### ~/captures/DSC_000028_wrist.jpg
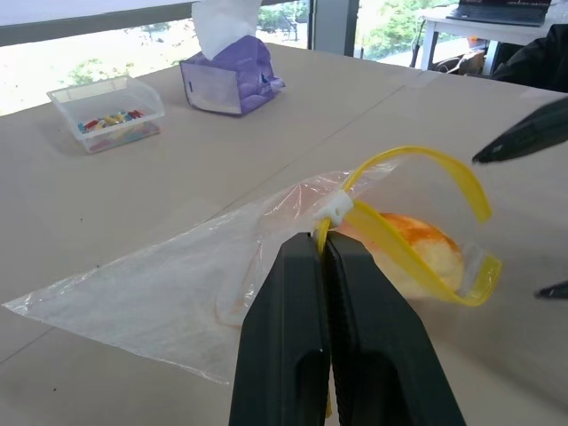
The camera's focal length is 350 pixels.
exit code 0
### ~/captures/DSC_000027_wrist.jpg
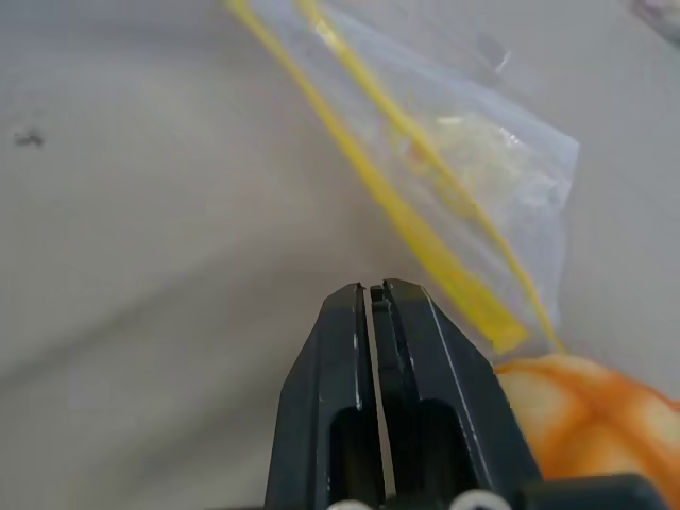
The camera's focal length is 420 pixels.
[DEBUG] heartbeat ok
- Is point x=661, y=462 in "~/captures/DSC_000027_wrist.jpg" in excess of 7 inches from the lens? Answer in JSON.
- {"value": false}
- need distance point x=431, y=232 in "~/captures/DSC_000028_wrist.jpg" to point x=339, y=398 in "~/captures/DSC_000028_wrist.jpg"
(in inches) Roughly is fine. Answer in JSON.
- {"value_in": 6}
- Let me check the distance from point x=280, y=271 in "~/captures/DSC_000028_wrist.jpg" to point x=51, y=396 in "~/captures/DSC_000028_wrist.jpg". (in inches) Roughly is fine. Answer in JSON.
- {"value_in": 6}
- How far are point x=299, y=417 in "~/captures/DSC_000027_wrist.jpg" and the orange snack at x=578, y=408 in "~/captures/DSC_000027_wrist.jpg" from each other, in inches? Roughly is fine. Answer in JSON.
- {"value_in": 3}
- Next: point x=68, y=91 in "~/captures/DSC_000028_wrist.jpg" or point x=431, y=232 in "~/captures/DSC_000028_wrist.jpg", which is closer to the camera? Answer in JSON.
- {"value": "point x=431, y=232 in \"~/captures/DSC_000028_wrist.jpg\""}
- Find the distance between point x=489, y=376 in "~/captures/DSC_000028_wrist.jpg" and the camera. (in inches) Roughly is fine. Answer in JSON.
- {"value_in": 7}
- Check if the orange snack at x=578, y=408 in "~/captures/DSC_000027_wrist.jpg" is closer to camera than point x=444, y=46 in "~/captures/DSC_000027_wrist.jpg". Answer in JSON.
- {"value": true}
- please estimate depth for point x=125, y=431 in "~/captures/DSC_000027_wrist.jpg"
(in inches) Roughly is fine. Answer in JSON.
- {"value_in": 4}
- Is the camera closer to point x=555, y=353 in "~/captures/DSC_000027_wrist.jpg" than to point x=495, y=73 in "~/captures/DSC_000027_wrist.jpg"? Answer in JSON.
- {"value": true}
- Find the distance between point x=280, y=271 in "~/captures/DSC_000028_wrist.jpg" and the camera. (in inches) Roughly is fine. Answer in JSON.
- {"value_in": 3}
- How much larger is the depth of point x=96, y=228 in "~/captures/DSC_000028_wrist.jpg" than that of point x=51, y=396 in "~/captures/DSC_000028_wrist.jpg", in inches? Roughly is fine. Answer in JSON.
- {"value_in": 4}
